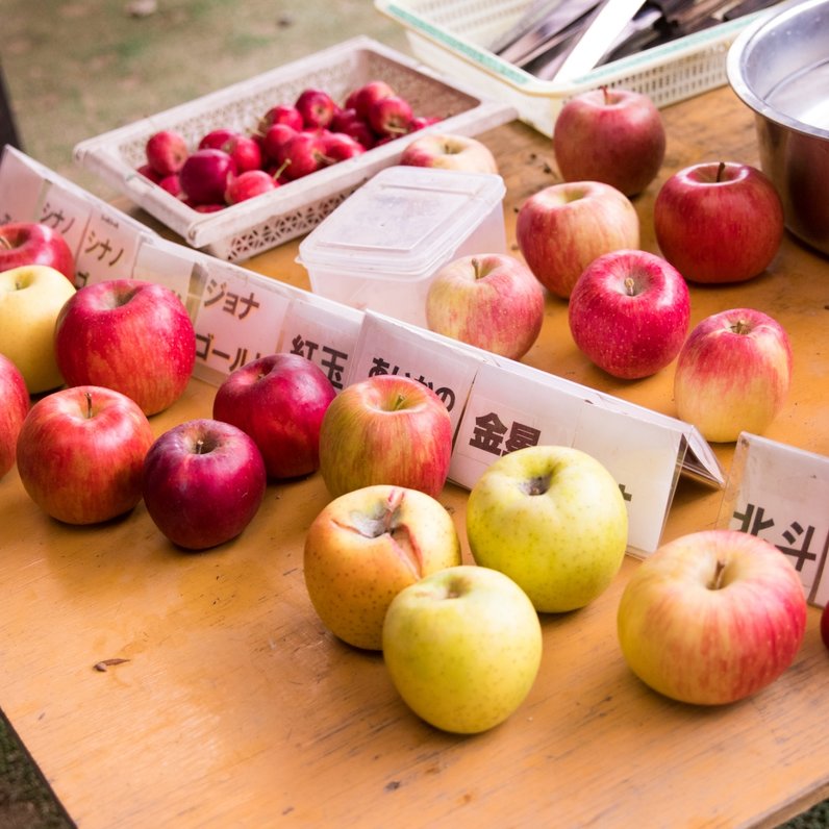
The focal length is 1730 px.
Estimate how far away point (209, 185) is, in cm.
134.6
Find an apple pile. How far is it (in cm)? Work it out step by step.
Position in the image: (278, 146)
Endpoints: (153, 181), (438, 119)
Span in pixels = sqrt((438 - 153)^2 + (181 - 119)^2) = 292 px
True span: about 23.7 cm
Depth = focal length * true span / span in pixels = 1730 * 23.7 / 292 = 140.4 cm
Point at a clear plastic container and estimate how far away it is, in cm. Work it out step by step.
Position in the image: (403, 236)
Endpoints: (311, 280), (505, 189)
Span in pixels = sqrt((505 - 311)^2 + (280 - 189)^2) = 214 px
True span: about 14.9 cm
Depth = focal length * true span / span in pixels = 1730 * 14.9 / 214 = 120.5 cm
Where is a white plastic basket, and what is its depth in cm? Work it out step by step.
Position in the image: (246, 112)
Endpoints: (121, 191), (508, 106)
Span in pixels = sqrt((508 - 121)^2 + (191 - 106)^2) = 396 px
True span: about 32.5 cm
Depth = focal length * true span / span in pixels = 1730 * 32.5 / 396 = 142.0 cm
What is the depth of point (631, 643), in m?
0.913
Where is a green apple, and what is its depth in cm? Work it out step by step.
Position in the image: (462, 648)
Endpoints: (458, 567), (467, 733)
Span in pixels = sqrt((467 - 458)^2 + (733 - 567)^2) = 166 px
True span: about 8.6 cm
Depth = focal length * true span / span in pixels = 1730 * 8.6 / 166 = 89.6 cm
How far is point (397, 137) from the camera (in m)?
1.409
